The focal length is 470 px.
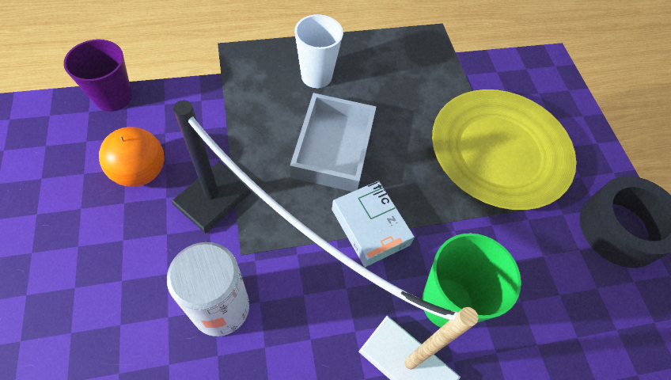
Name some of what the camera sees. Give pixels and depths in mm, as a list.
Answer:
- cup (96, 66): 658 mm
- plate (504, 150): 677 mm
- box (372, 223): 578 mm

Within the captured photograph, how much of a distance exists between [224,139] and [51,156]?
228 mm

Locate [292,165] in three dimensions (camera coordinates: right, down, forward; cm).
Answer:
(-5.6, -3.1, 60.7)

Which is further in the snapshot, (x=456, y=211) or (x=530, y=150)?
(x=530, y=150)

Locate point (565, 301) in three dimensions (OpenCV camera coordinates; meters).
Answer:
(0.283, 0.137, 0.577)

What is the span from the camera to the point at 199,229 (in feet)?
1.93

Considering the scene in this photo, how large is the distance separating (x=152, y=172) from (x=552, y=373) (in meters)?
0.53

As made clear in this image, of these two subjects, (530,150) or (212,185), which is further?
(530,150)

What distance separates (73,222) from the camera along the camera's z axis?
0.58 meters

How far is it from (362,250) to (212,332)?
19.2 cm

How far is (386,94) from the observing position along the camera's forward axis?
718 mm

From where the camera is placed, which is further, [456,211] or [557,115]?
[557,115]

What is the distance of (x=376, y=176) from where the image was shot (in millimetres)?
645

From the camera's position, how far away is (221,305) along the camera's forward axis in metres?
0.44

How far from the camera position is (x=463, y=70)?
0.76m

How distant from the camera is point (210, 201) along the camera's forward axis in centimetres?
59.2

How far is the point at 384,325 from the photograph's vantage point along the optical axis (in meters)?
0.53

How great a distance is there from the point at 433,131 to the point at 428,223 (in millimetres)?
139
